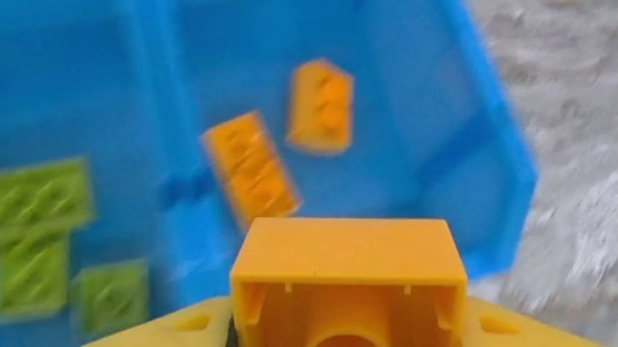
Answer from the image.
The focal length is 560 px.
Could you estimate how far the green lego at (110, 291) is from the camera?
approximately 28.1 centimeters
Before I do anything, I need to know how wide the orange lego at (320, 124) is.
approximately 3.7 centimeters
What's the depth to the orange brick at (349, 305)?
approximately 7.5 centimeters
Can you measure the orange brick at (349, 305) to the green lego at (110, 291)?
approximately 24.5 centimeters
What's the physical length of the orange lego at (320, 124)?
approximately 5.6 centimeters
